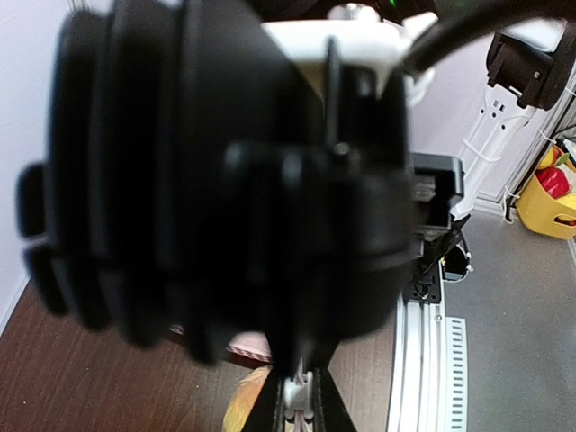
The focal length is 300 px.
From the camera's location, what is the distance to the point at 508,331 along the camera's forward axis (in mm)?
430

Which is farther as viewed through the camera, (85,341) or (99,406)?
(85,341)

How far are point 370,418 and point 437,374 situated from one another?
0.415 ft

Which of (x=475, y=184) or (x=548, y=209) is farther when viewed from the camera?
(x=548, y=209)

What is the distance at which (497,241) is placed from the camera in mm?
557

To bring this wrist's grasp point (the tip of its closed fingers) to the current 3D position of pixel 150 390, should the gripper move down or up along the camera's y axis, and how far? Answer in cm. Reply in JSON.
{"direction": "down", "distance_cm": 18.7}

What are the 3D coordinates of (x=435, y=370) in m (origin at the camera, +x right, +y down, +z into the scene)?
(0.215, 0.223, 0.396)

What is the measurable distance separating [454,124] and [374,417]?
553 millimetres

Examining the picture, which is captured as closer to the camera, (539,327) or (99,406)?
(99,406)

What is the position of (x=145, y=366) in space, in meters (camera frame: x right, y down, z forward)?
(-0.226, 0.212, 0.384)

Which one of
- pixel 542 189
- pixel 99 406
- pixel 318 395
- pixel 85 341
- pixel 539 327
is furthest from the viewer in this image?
pixel 542 189

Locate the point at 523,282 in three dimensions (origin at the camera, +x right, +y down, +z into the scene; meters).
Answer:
(0.468, 0.116, 0.493)

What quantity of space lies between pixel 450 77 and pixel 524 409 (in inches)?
23.69

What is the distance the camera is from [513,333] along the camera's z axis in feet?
1.401

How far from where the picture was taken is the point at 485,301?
1.541 feet

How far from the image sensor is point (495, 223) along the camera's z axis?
0.588 metres

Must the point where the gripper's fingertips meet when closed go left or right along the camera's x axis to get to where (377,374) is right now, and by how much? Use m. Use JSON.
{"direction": "right", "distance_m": 0.119}

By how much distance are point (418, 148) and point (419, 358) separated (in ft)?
1.403

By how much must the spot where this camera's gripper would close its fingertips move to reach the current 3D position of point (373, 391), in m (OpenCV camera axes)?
(0.110, 0.186, 0.287)

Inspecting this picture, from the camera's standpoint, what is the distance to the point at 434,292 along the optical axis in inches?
18.75

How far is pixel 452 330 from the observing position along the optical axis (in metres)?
0.436

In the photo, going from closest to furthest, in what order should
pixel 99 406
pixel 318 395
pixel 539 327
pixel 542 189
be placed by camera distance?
1. pixel 318 395
2. pixel 99 406
3. pixel 539 327
4. pixel 542 189

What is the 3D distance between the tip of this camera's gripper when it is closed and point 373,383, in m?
0.362

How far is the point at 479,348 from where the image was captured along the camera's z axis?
0.415 m

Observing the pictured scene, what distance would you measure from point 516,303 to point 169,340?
0.621 meters

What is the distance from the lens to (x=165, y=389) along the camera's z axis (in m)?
0.367

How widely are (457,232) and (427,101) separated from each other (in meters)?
0.273
